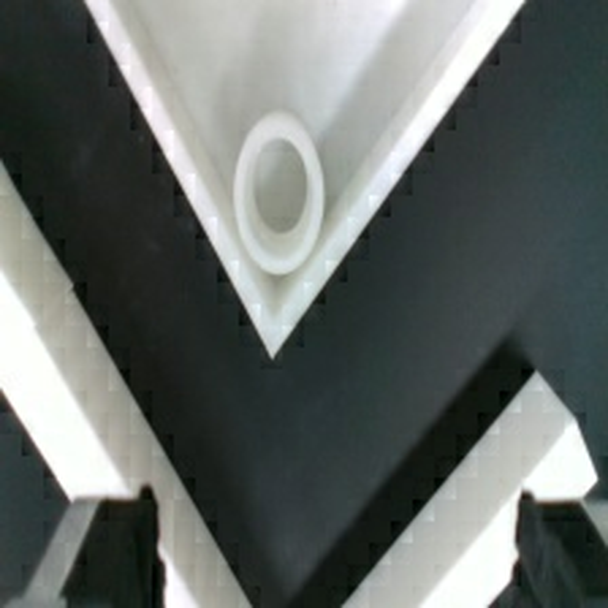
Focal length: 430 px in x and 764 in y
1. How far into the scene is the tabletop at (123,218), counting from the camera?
18.1cm
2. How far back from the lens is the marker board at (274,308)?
Not visible
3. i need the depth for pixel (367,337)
19.5cm
